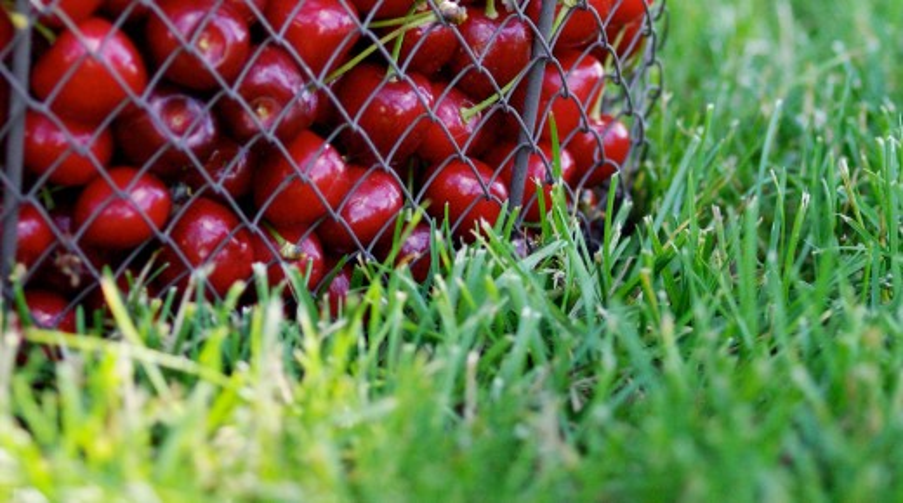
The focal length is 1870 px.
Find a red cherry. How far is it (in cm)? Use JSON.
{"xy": [89, 71], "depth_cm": 37.8}
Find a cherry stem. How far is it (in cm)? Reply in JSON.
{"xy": [381, 44], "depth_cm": 41.0}
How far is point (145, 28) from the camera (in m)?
0.391
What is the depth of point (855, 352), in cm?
37.8
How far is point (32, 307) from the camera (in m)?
0.395
